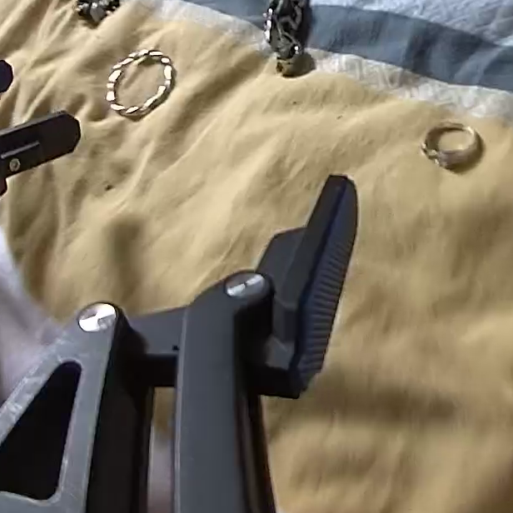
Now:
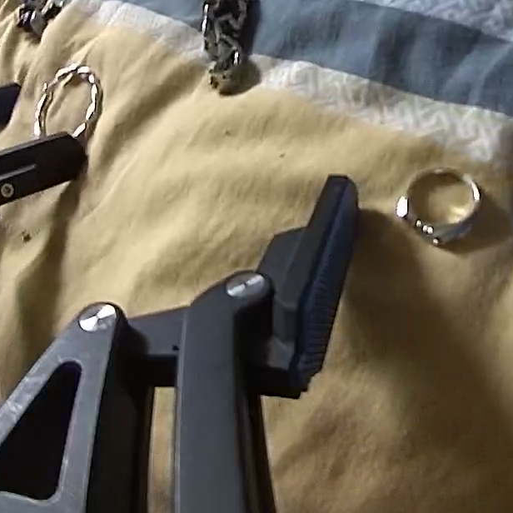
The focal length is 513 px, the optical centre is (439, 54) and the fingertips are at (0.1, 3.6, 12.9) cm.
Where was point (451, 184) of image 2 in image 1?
[456, 131]
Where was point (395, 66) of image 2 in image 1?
[421, 59]
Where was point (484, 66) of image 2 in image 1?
[483, 61]
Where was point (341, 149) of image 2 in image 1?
[381, 113]
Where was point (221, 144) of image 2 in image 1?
[289, 110]
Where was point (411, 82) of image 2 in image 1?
[433, 70]
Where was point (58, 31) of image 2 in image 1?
[123, 21]
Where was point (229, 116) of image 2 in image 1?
[295, 90]
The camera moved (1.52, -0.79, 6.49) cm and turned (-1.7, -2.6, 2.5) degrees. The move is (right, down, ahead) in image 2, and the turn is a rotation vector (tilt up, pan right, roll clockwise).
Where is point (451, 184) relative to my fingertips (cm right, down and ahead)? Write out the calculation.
Same point in image 1: (456, 131)
Lens distortion: small
With the camera's turn undone = (456, 131) rotated by (1.7, 2.6, -2.5) degrees = (482, 114)
Shift in y = 114 - 184 = -70 px
Pixels from centre = 114 - 54 = 60 px
Depth = (focal length * move down - pixels from centre * move ahead) / shift = (513 * (-0.79) - 60 * 6.49) / (-70) = (-405.27 - 389.4) / (-70) = -794.67 / (-70) = 11.4 cm
Right of the camera = (x - centre x) * depth / focal length = (451 - 439) * 11.4 / 513 = 0.3 cm
Down from the camera = (y - centre y) * depth / focal length = (184 - 54) * 11.4 / 513 = 2.9 cm
Offset = (right, down, depth) - fingertips = (0.3, 2.9, 11.4) - (0.1, 3.6, 12.9) = (0.2, -0.7, -1.5) cm
If I closed now, would that point be between the fingertips? maybe
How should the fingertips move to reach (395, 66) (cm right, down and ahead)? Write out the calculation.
Same point in image 1: (421, 59)
Lens distortion: small
With the camera's turn undone = (421, 59) rotated by (1.7, 2.6, -2.5) degrees = (444, 44)
Shift in x = 444 - 395 = 49 px
Pixels from centre = 444 - 439 = 5 px
Depth = (focal length * move right - pixels from centre * move ahead) / shift = (513 * 1.52 - 5 * 6.49) / 49 = (779.76 - 32.45) / 49 = 747.31 / 49 = 15.3 cm
Right of the camera = (x - centre x) * depth / focal length = (395 - 439) * 15.3 / 513 = -1.3 cm
Down from the camera = (y - centre y) * depth / focal length = (66 - 54) * 15.3 / 513 = 0.4 cm
Offset = (right, down, depth) - fingertips = (-1.3, 0.4, 15.3) - (0.1, 3.6, 12.9) = (-1.4, -3.2, 2.4) cm
If I closed now, would that point be between the fingertips? no
